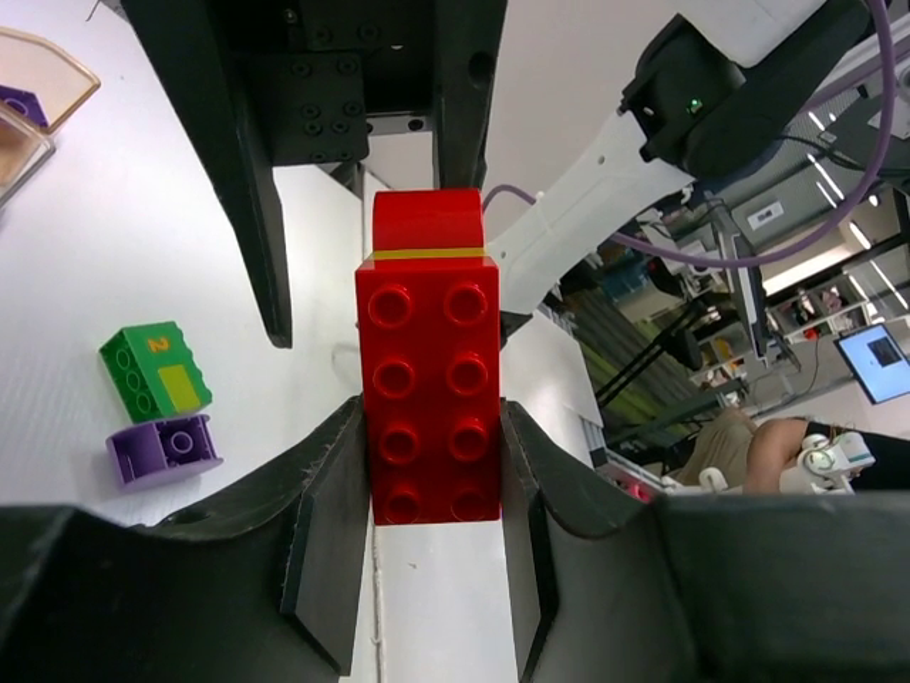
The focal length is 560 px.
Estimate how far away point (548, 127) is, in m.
0.75
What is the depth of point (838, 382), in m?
3.33
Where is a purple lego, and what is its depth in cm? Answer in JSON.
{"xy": [162, 451], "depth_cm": 32.1}
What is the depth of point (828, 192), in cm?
455.3
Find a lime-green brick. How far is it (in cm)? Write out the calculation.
Position in the image: (137, 352)
Endpoints: (133, 326), (174, 414)
Size in pixels = sqrt((174 - 133)**2 + (414 - 326)**2) = 97 px
Actual size ~ 6.4 cm
Distance from the camera = focal length * actual size / size in pixels = 560 * 6.4 / 97 = 36.9 cm
